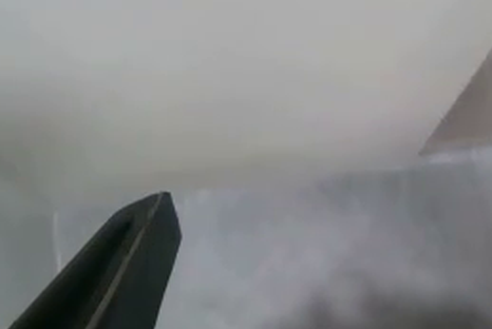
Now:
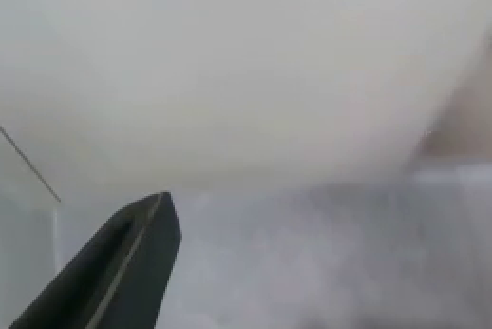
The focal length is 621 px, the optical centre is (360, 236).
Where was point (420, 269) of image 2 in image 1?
[433, 251]
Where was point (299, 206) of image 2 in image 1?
[307, 187]
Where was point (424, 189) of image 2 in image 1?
[438, 167]
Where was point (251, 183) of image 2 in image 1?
[255, 171]
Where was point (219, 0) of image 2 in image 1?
[202, 6]
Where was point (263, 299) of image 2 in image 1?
[270, 285]
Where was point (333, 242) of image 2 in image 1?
[342, 225]
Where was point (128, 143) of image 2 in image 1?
[119, 142]
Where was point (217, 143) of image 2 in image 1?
[215, 138]
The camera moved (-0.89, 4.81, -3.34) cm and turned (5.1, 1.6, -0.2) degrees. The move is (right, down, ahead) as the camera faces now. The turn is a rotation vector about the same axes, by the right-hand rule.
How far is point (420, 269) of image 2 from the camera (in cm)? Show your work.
Match in image 1: (433, 251)
Lens distortion: small
With the camera's turn undone = (433, 251) rotated by (-5.1, -1.6, 0.2) degrees = (416, 307)
Shift in y = 307 - 269 = 38 px
Pixels from centre = 307 - 236 = 71 px
Depth = (focal length * move down - pixels from centre * move ahead) / shift = (621 * 4.81 - 71 * (-3.34)) / 38 = (2987.01 - (-237.14)) / 38 = 3224.15 / 38 = 84.8 cm
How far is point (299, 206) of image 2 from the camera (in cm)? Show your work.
Match in image 1: (307, 187)
Lens distortion: small
With the camera's turn undone = (307, 187) rotated by (-5.1, -1.6, 0.2) degrees = (290, 242)
Shift in y = 242 - 206 = 36 px
Pixels from centre = 242 - 236 = 6 px
Depth = (focal length * move down - pixels from centre * move ahead) / shift = (621 * 4.81 - 6 * (-3.34)) / 36 = (2987.01 - (-20.04)) / 36 = 3007.05 / 36 = 83.5 cm
